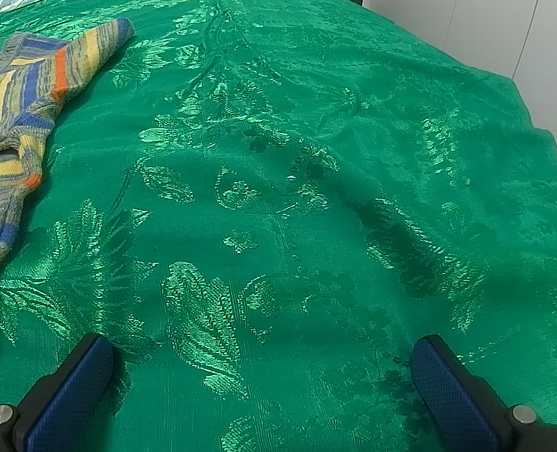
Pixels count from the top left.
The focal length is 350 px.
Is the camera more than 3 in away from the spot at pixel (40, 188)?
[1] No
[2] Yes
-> 2
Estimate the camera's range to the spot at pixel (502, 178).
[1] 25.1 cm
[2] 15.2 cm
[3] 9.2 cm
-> 2
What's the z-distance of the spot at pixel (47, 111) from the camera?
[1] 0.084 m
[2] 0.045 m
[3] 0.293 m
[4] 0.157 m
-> 4
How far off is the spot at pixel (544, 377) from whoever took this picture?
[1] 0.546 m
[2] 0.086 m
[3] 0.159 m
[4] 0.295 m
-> 2
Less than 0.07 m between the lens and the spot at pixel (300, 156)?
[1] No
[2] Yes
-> 1
